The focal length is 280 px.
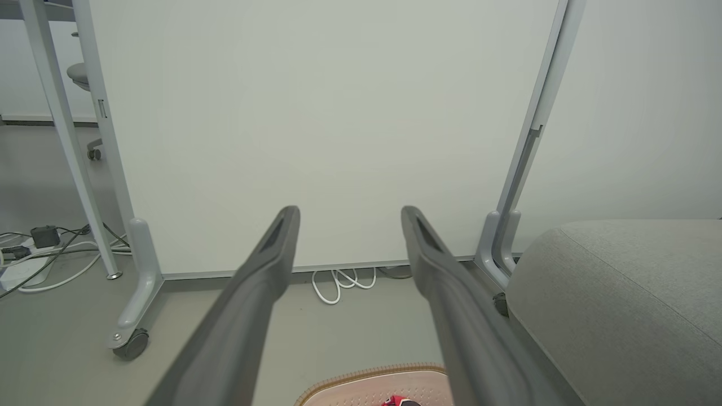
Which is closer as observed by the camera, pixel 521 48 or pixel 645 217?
pixel 521 48

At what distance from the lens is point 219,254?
707 mm

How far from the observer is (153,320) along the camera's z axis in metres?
0.66

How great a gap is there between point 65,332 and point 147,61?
0.65 metres

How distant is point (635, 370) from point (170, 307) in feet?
3.11

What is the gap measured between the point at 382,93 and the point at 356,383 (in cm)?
56.2

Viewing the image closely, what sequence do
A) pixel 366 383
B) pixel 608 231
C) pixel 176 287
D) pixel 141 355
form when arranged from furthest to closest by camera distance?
pixel 176 287
pixel 141 355
pixel 608 231
pixel 366 383

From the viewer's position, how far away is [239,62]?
542 mm

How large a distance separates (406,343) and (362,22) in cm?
73.0

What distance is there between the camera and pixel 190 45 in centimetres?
51.4

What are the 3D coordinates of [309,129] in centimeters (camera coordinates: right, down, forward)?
(-11.2, -14.6, 62.2)

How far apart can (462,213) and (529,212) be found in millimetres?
242

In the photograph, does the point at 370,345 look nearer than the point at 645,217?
Yes

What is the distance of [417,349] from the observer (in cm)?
65.5

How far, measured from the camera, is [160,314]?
0.68 meters

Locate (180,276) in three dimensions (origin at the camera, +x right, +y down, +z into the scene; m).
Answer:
(-0.470, 0.216, 0.713)

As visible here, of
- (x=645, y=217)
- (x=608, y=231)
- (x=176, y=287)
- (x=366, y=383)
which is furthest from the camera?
(x=645, y=217)

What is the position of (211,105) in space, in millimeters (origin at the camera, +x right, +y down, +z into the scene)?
(-306, -184, 563)

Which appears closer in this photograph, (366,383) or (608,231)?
(366,383)

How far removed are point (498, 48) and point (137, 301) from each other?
1.02m

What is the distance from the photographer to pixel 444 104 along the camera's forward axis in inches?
26.00

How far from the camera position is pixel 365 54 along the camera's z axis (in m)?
0.58

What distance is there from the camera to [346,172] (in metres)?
0.68
